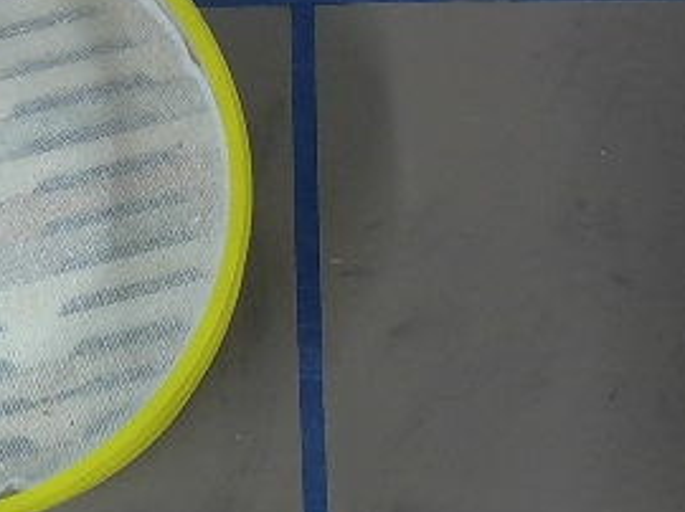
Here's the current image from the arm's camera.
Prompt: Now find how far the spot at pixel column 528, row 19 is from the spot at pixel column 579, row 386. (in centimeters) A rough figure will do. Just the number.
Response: 16

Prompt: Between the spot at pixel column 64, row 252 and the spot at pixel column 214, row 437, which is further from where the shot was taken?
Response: spot at pixel column 214, row 437

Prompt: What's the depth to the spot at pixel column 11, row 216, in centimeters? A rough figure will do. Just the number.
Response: 39

